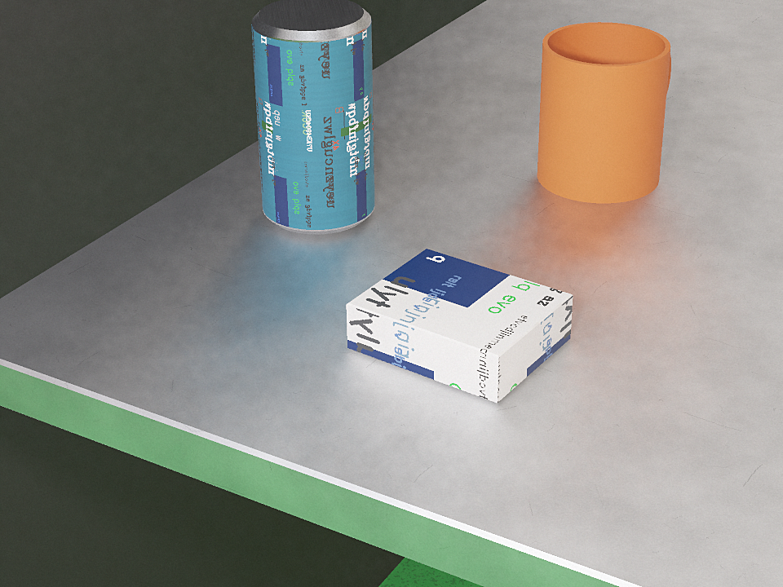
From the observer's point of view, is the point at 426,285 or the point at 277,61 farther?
the point at 277,61

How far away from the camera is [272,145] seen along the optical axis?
82.9 centimetres

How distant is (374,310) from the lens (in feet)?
2.369

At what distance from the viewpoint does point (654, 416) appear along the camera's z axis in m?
0.688

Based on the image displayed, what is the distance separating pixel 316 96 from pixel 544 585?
316 mm

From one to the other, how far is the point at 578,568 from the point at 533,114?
1.526 ft

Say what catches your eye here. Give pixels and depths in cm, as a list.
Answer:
- can (315, 114): 80.9 cm

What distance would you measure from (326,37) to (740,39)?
44.9 centimetres

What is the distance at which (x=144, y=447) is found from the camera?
2.316ft

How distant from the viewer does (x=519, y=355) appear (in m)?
0.703

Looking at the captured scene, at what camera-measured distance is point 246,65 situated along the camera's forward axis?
3.870 feet

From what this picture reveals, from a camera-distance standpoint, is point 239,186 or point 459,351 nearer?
point 459,351

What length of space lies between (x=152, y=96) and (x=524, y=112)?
0.911ft

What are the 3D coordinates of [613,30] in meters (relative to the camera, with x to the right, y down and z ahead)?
(0.135, -0.160, 0.901)

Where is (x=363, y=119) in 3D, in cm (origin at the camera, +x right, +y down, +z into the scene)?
(-1.6, -9.7, 82.7)

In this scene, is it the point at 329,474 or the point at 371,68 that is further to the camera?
the point at 371,68

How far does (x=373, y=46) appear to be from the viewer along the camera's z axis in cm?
134.7

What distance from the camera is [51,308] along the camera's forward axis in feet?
2.560
